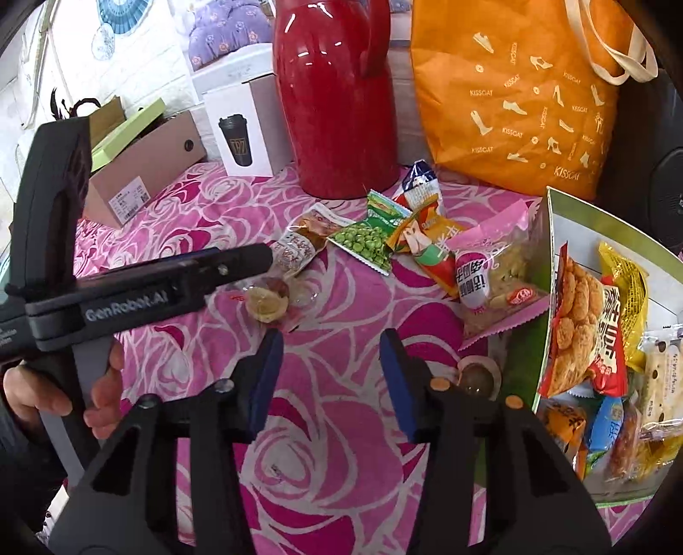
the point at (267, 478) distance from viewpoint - 12.7 centimetres.
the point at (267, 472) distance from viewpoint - 13.0 centimetres.
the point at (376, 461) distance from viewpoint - 12.7 centimetres.
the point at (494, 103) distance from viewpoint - 17.1 centimetres.
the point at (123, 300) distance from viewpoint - 7.4 centimetres.
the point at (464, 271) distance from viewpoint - 15.1 centimetres.
